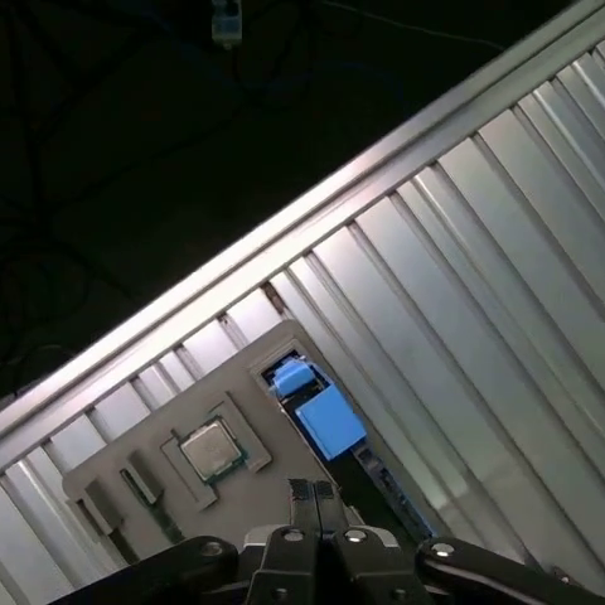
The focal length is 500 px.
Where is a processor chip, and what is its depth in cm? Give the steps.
Pixel: (211, 448)
Opposite edges: (197, 430), (225, 472)
Size in pixels = √((225 - 197)² + (472 - 430)²) = 50 px
Actual size ≈ 3.5 cm
Distance from the camera = focal length × actual size / size in pixels = 500 × 3.5 / 50 = 35.0 cm
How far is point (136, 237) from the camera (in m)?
1.186
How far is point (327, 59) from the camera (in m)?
1.227
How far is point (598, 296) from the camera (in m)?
0.383
